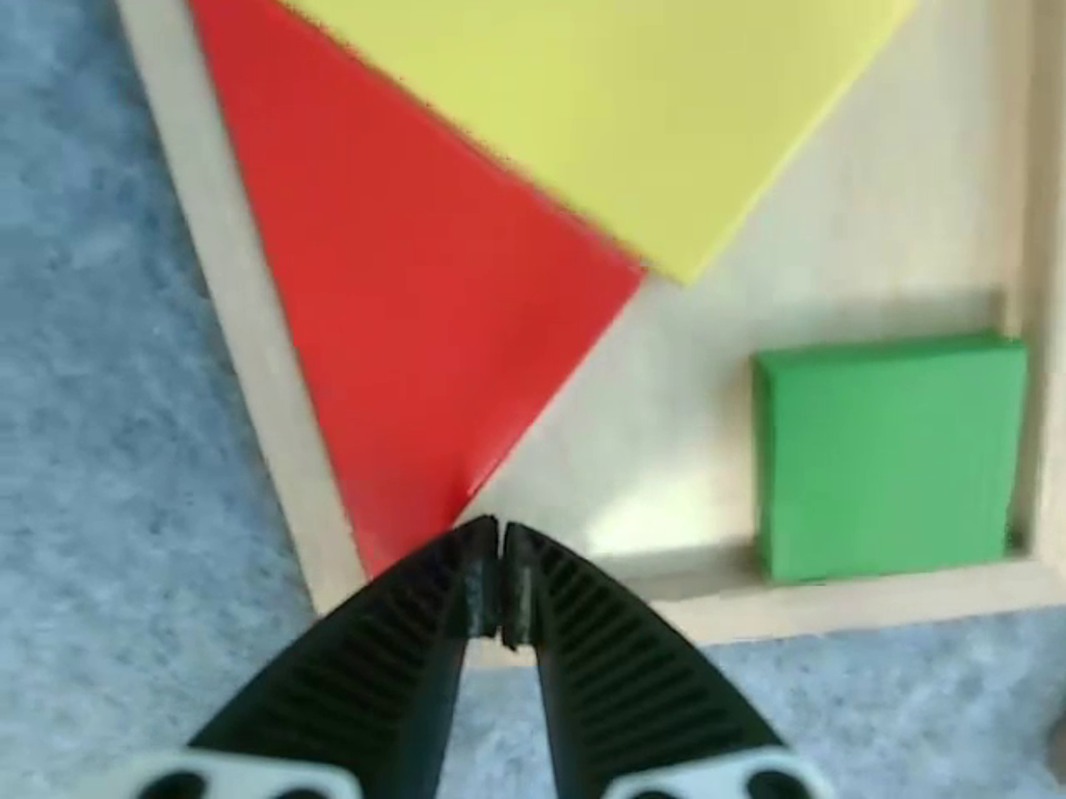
If the camera image is displayed rotated a half-turn, which side, right or left, would the green square be on relative to the red triangle at (x=445, y=298)?
A. left
B. right
A.
In a per-half count of items, which half's total, right or left, does the green square add to?
A. right
B. left
A.
If you listed the objects in the order a Hebrew reader scans a line, which comes last, the large yellow triangle at (x=653, y=112) or the red triangle at (x=445, y=298)?
A. the red triangle
B. the large yellow triangle
A.
